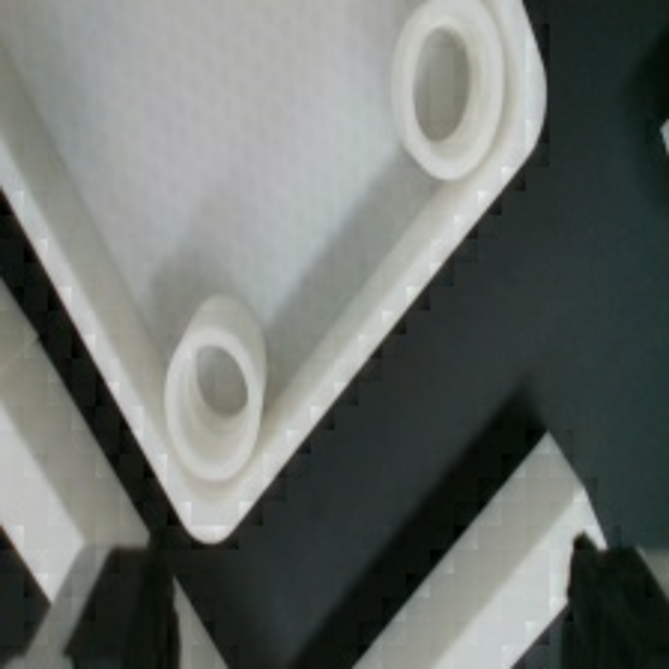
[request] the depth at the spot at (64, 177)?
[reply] 0.176 m.
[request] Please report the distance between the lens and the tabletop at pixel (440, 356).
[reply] 0.199 m.
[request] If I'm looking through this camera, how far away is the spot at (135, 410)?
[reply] 0.175 m.
